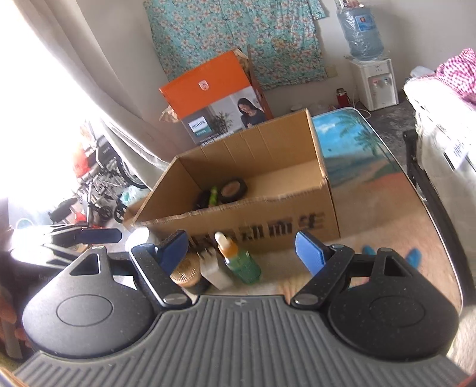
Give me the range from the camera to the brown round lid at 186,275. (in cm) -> 29.9 cm
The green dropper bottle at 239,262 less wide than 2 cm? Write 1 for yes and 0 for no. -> 0
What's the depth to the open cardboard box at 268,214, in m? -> 0.265 m
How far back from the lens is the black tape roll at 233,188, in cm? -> 47.7 cm
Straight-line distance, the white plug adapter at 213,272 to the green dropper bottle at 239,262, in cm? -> 4.6 cm
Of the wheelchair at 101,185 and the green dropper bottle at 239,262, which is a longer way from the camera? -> the wheelchair
